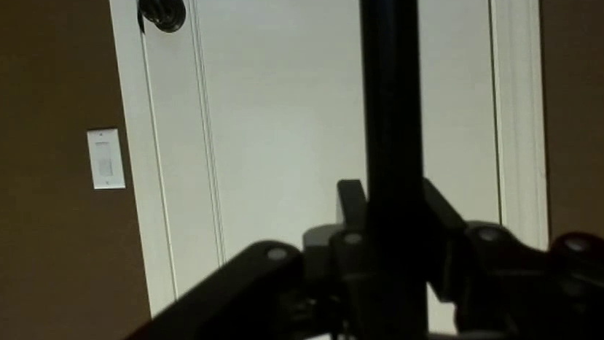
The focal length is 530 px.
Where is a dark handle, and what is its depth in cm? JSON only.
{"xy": [163, 11], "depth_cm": 93.5}
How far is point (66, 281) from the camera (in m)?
1.13
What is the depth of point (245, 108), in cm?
92.4
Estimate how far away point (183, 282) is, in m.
1.02
